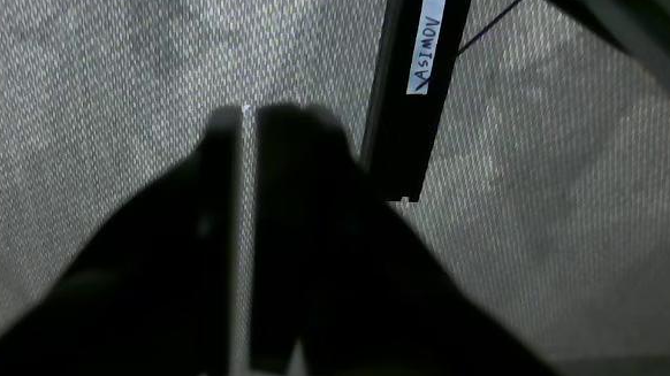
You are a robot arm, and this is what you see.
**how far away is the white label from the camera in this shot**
About 57.2 cm

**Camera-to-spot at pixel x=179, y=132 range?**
About 63.2 cm

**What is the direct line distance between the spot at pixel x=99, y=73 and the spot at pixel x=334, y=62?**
About 22.6 cm

